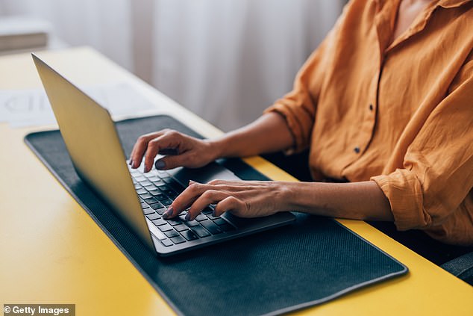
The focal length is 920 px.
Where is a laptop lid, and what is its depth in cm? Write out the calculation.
Position in the image: (94, 148)
Opposite edges: (33, 54), (154, 251)
Span in the image = √((154 - 33)² + (251 - 54)²) = 231 px
Physical span ≈ 33.0 cm
Depth = focal length × physical span / span in the image = 920 × 33.0 / 231 = 131.4 cm
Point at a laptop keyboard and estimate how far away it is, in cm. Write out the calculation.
Position in the image: (160, 202)
Opposite edges: (128, 166), (210, 236)
Span in the image = √((210 - 128)² + (236 - 166)²) = 108 px
Physical span ≈ 15.8 cm
Depth = focal length × physical span / span in the image = 920 × 15.8 / 108 = 134.6 cm
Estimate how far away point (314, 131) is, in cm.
176.1
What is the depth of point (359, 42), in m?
1.731
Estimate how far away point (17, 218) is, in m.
1.370
